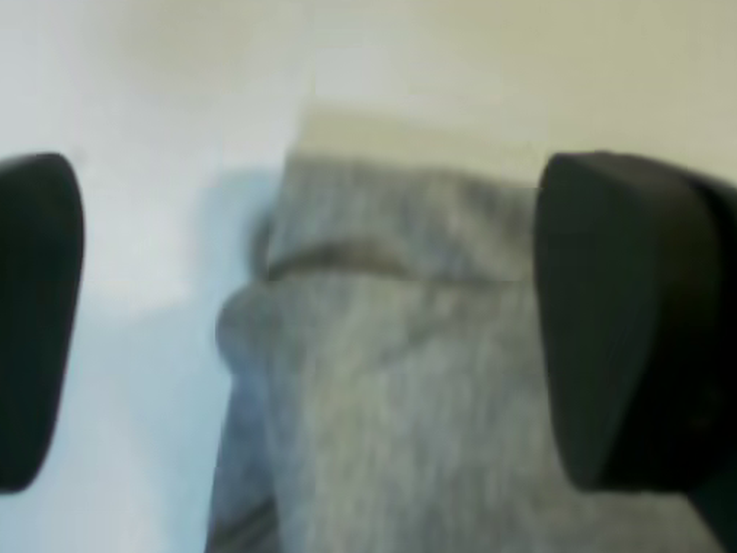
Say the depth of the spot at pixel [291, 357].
It's roughly 189 millimeters from the lens.
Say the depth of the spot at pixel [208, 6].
It's roughly 197 millimeters from the lens.
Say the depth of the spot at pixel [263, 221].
It's roughly 193 millimeters from the lens.
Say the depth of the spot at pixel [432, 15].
It's roughly 199 millimeters from the lens.
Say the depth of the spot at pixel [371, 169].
It's roughly 195 millimeters from the lens.
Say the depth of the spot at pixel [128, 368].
It's roughly 189 millimeters from the lens.
